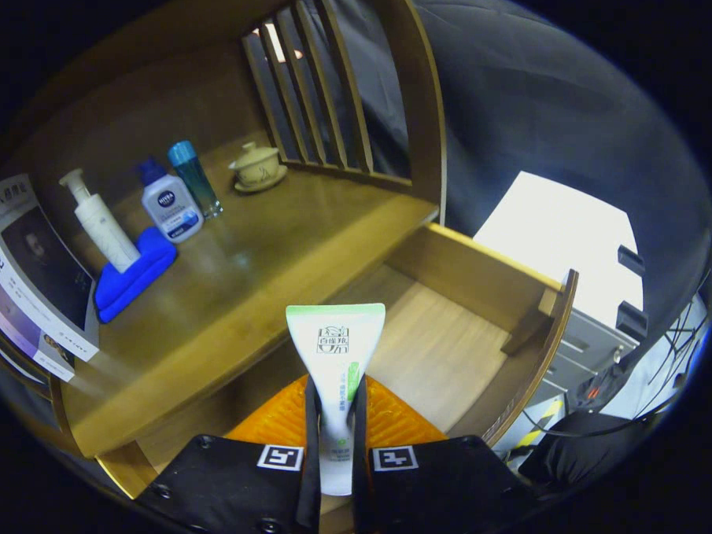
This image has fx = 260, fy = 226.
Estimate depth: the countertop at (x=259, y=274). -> Roughly 21.6cm.
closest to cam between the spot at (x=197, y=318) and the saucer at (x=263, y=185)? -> the spot at (x=197, y=318)
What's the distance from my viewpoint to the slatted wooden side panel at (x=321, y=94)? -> 24.7cm.
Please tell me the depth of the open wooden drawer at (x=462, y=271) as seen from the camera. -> It's 25.2cm away.
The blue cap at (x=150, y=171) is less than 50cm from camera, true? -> yes
